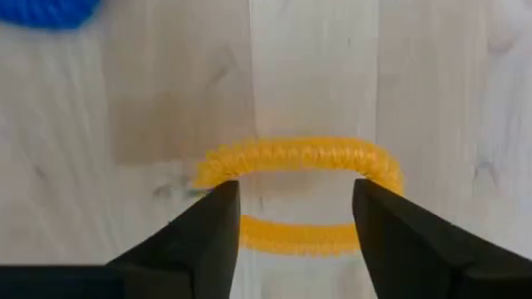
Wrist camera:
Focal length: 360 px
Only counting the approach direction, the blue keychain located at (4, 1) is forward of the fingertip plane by 0.3 inches.
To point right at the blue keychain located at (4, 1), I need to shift 3.2 inches left and 2.2 inches up.
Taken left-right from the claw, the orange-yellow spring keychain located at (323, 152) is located 0.5 inches right.
